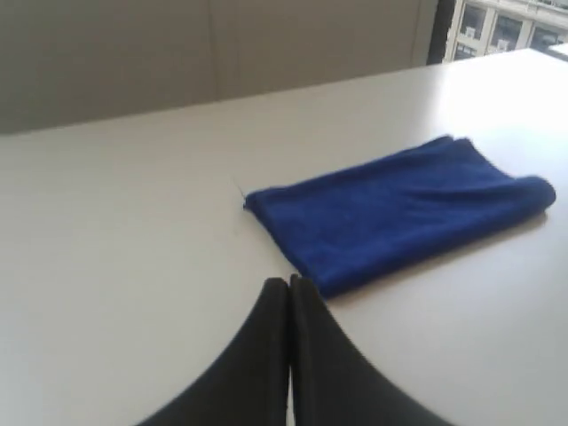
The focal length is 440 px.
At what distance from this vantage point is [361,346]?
0.334 metres

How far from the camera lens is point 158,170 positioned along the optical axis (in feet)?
1.850

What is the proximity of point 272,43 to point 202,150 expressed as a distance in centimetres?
41.4

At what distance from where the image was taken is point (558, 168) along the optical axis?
541 millimetres

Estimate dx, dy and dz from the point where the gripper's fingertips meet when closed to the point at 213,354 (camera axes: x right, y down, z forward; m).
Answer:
(-0.053, 0.089, 0.210)

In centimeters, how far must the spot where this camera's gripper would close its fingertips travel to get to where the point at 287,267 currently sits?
29.2

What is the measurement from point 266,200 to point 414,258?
0.548 feet

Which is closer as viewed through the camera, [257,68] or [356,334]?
[356,334]

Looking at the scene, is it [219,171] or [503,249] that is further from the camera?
[219,171]

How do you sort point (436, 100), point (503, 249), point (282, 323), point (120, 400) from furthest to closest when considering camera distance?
point (436, 100) > point (503, 249) > point (120, 400) > point (282, 323)

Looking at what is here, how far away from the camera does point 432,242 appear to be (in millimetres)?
417

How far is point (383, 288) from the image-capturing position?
384 millimetres

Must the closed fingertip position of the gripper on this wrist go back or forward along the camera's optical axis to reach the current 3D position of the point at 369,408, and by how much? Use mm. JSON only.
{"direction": "back", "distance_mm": 57}

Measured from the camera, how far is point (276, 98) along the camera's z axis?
754mm

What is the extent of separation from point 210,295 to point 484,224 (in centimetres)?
27.6

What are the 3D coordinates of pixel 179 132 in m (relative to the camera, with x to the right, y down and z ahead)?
(-0.154, -0.091, 0.657)

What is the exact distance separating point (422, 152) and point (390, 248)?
0.192 metres

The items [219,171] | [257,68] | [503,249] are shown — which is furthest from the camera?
[257,68]

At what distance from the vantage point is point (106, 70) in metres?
0.784

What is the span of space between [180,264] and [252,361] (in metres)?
0.352

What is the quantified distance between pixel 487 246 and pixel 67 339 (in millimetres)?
382

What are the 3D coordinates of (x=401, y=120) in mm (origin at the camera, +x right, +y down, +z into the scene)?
(182, -112, 669)

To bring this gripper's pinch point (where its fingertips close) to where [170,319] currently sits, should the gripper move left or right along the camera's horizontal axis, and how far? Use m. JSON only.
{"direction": "left", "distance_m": 0.093}

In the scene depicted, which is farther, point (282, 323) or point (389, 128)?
point (389, 128)

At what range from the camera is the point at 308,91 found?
2.547 ft

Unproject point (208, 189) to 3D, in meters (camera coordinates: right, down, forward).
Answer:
(-0.089, -0.005, 0.524)

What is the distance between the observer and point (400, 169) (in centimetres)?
53.1
